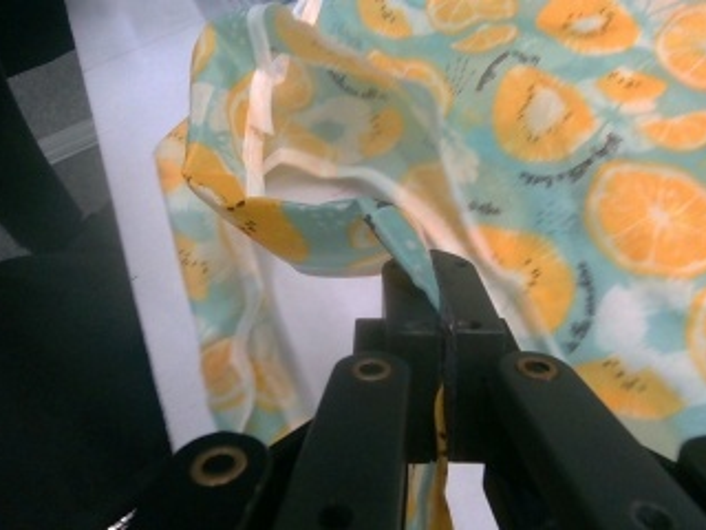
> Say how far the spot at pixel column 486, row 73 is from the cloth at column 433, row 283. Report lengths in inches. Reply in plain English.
The spot at pixel column 486, row 73 and the cloth at column 433, row 283 sit about 6.2 inches from each other.
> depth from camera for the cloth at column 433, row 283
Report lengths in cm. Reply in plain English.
Relative to the camera, the cloth at column 433, row 283 sits at a depth of 9.8 centimetres.
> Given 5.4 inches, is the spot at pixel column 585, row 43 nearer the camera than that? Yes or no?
No.
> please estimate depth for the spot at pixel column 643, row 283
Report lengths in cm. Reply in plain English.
In this image, the depth of the spot at pixel column 643, row 283 is roughly 16.4 centimetres.
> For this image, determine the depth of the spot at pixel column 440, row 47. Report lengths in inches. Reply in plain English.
In this image, the depth of the spot at pixel column 440, row 47 is roughly 9.0 inches.
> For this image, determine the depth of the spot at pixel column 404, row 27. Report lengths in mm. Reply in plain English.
The distance from the camera to the spot at pixel column 404, row 27 is 239 millimetres.
